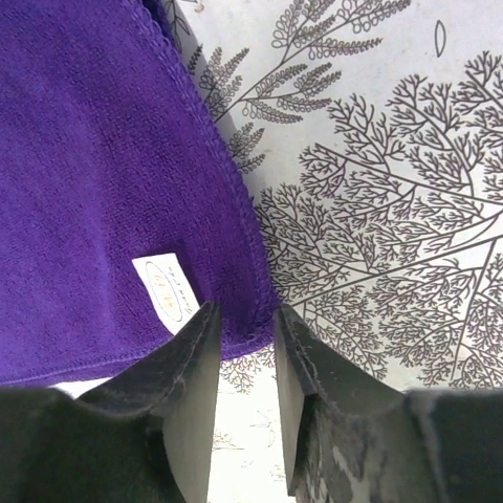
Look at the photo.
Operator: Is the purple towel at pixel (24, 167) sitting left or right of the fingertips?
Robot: Left
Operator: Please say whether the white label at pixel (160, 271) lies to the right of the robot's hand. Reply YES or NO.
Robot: NO
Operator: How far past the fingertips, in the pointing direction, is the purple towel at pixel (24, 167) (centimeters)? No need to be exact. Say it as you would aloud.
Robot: Five centimetres
